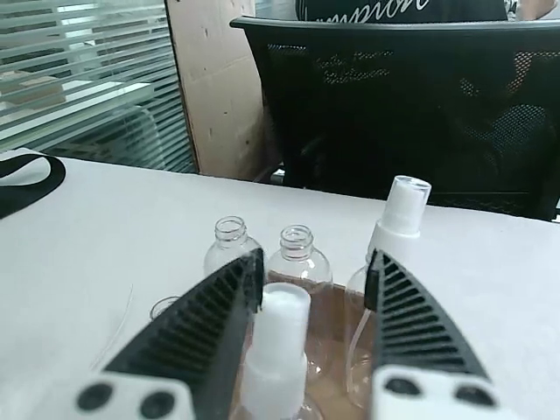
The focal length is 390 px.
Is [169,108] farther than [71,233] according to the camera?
Yes

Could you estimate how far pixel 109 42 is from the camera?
1.084 metres

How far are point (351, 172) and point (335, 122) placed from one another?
103 millimetres

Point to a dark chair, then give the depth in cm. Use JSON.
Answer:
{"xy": [419, 105], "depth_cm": 55.4}

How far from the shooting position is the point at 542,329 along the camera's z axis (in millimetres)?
341

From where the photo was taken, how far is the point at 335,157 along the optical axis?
68.0 centimetres

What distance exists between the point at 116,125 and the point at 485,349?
1.128 m

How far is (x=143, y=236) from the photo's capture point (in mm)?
465

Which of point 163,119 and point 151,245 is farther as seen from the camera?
point 163,119

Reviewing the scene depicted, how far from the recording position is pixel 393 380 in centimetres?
7.6

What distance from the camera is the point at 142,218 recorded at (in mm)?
504

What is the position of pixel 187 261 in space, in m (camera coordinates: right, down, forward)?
(-0.106, 0.054, 0.422)

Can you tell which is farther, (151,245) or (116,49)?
(116,49)

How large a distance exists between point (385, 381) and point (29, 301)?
0.396 m

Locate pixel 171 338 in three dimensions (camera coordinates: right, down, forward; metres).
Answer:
(-0.027, 0.030, 0.093)

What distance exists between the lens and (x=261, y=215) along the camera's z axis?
497mm

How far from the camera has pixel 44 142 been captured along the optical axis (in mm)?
961

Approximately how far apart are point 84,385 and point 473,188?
65.8 centimetres
